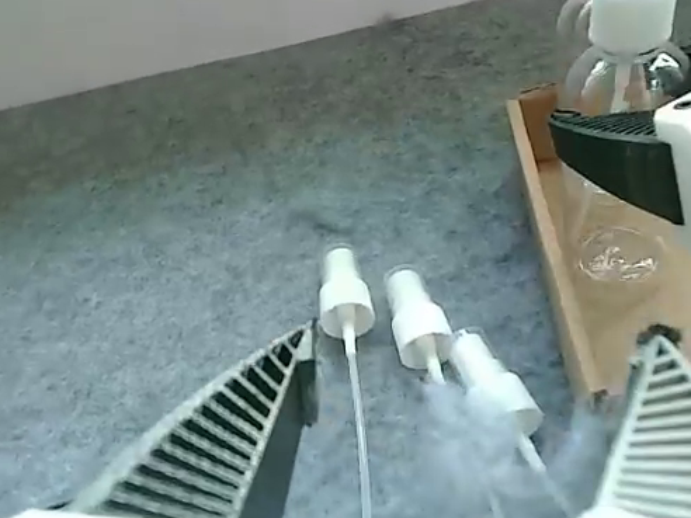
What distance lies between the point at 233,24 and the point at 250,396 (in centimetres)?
38.0

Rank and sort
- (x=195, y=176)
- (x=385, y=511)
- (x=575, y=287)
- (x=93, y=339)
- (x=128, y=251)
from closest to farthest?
(x=385, y=511)
(x=575, y=287)
(x=93, y=339)
(x=128, y=251)
(x=195, y=176)

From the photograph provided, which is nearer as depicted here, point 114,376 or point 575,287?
point 575,287

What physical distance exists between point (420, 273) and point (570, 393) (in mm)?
82

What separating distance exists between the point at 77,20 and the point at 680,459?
1.517ft

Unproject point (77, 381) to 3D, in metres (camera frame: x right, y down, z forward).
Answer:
(-0.124, 0.057, 0.294)

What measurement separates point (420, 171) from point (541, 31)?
5.09 inches

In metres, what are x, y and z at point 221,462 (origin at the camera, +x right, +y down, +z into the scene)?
(-0.018, 0.030, 0.094)

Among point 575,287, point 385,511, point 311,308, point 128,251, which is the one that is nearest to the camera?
point 385,511

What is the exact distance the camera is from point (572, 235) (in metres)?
0.27

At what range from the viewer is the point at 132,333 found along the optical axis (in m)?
0.30

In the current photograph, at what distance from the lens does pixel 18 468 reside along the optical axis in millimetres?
271

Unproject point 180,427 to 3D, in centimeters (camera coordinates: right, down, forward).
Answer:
(-2.6, 2.6, 9.9)

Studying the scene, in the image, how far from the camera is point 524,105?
28.3 centimetres

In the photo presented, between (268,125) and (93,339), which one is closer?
(93,339)

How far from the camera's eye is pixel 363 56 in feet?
1.34

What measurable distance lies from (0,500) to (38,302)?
10.8 cm

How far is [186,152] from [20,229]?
0.362 ft

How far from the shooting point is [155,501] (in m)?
0.09

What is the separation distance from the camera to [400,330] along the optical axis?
246mm

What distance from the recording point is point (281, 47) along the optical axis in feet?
1.46

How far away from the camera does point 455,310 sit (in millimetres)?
266

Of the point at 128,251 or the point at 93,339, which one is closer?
the point at 93,339
